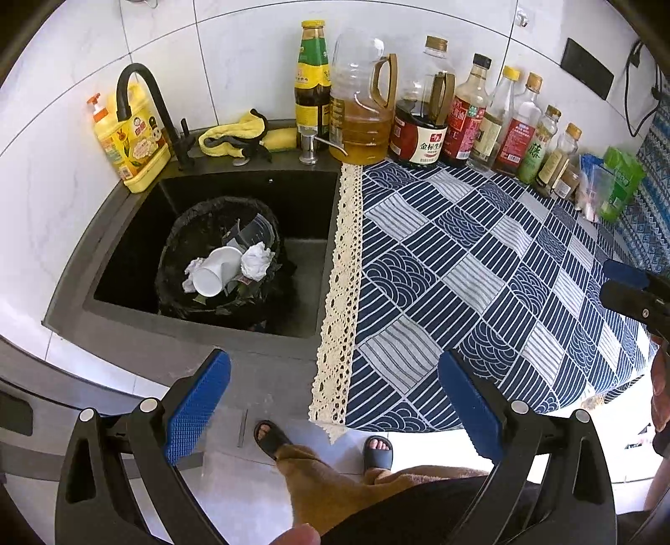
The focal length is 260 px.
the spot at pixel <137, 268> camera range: 0.411 m
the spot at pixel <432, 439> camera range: 0.931 m
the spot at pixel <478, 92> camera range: 0.310 m
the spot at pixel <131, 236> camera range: 0.387 m
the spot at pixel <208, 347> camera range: 0.269 m
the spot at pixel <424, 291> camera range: 0.309 m
